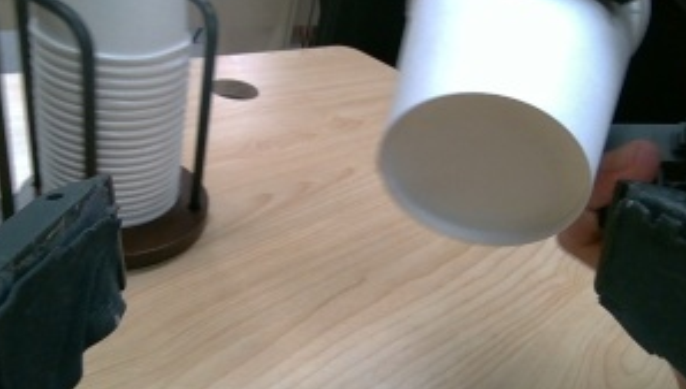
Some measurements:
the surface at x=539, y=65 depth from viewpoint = 12.7 cm
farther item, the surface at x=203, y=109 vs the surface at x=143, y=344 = the surface at x=203, y=109
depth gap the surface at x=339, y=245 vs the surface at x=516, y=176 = 18.2 cm
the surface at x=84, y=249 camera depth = 7.4 cm
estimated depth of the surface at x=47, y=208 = 7.2 cm
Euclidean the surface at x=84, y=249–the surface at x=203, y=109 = 20.1 cm
